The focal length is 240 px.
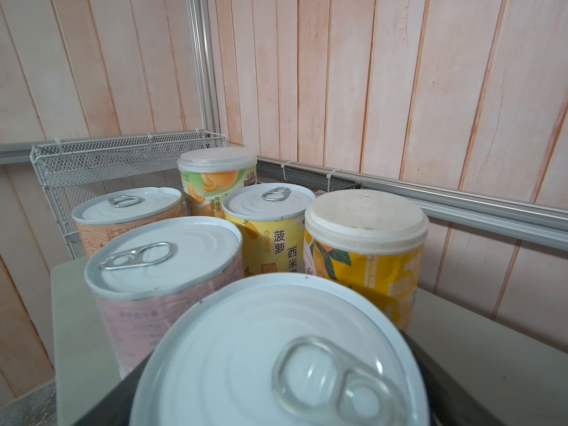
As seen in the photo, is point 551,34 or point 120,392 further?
point 551,34

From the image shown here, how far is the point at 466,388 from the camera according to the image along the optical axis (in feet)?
0.392

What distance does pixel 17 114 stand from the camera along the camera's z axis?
41.5 cm

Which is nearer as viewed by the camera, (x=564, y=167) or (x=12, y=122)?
(x=564, y=167)

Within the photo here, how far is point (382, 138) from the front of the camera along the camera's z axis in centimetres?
35.5

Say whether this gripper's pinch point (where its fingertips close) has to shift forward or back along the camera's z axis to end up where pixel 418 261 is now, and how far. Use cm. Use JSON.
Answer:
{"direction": "forward", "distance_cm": 2.4}

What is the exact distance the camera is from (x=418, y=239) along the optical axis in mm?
111

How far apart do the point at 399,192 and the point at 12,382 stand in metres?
0.832

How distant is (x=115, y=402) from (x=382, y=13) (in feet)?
1.394

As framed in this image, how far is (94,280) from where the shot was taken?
106 mm

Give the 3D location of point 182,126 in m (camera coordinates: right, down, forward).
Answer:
(-0.255, -0.204, 0.595)

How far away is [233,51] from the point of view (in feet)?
1.712

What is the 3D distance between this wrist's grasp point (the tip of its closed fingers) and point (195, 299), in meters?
0.041

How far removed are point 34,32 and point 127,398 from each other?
2.020 feet

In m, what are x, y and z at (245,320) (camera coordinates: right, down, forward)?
(-0.013, 0.033, 0.079)

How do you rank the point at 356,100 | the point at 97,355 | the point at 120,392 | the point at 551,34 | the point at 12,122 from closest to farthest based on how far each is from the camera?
the point at 120,392
the point at 97,355
the point at 551,34
the point at 356,100
the point at 12,122

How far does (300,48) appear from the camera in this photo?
41.0 centimetres

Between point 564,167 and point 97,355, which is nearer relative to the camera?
point 97,355

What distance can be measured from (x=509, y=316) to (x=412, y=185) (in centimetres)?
19.1

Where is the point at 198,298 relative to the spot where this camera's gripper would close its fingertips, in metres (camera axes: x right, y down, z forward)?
(-0.037, -0.014, 0.010)

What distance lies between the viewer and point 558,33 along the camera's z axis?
0.716 ft

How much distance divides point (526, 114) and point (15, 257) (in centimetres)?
82.2

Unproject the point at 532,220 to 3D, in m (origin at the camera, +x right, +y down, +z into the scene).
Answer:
(0.245, 0.007, 0.234)

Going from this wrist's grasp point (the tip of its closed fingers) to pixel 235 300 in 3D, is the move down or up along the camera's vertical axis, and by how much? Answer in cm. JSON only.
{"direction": "up", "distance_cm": 1.9}

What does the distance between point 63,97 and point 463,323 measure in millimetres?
666

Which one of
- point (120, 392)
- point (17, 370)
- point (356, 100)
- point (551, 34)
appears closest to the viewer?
point (120, 392)

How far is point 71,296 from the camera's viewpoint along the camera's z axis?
0.191 metres
